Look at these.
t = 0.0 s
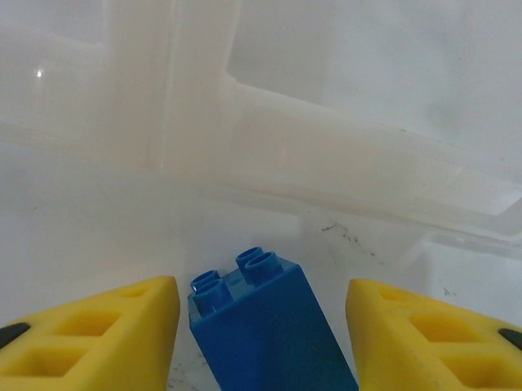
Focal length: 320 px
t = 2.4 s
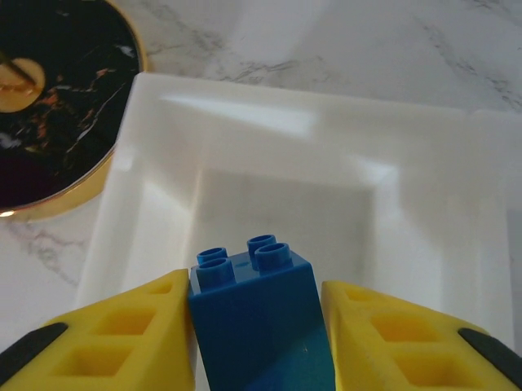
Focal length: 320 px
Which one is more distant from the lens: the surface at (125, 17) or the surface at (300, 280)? The surface at (125, 17).
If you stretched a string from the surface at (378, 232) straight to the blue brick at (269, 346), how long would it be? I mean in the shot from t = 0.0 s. Around 6.7 cm.
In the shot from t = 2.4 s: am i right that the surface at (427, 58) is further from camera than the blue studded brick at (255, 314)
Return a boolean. True
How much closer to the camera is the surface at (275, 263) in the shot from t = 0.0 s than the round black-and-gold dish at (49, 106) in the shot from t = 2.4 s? 9.5 cm.
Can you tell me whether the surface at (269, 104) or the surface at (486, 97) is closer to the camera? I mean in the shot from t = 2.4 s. The surface at (269, 104).
